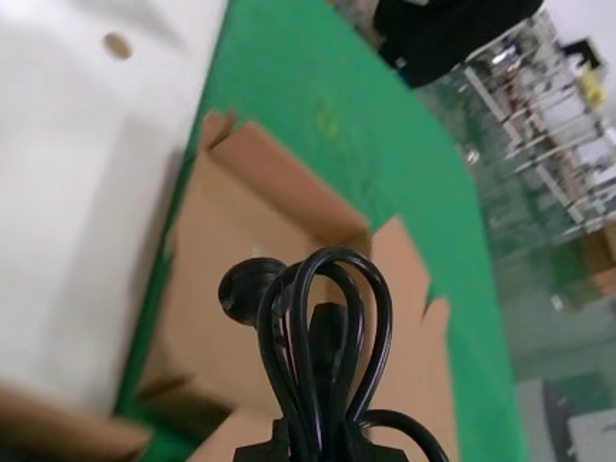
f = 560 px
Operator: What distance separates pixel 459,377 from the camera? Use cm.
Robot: The camera is 70.1 centimeters from pixel 459,377.
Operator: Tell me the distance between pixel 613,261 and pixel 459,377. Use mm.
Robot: Close to 4918 millimeters.
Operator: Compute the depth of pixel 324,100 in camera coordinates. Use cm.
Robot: I'd say 74.2 centimeters.
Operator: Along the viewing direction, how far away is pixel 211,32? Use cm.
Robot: 61.1 centimeters from the camera.
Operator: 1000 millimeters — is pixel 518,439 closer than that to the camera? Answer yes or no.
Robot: Yes.
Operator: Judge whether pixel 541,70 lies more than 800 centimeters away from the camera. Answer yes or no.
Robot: No.
